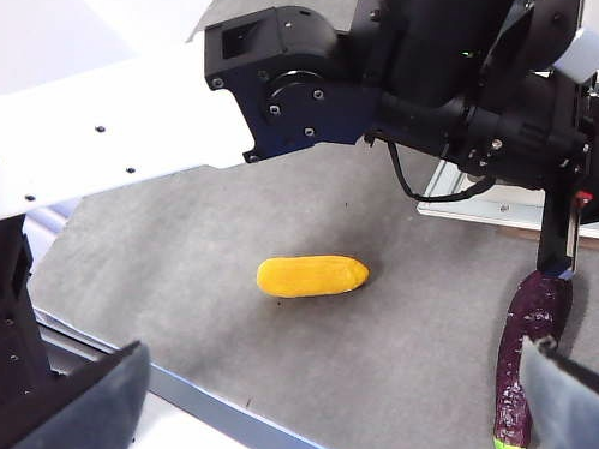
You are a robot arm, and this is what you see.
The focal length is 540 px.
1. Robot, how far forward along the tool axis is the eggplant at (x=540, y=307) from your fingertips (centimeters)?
around 27.1 cm
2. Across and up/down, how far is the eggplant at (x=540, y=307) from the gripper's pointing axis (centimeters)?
right: 15.8 cm and down: 12.8 cm
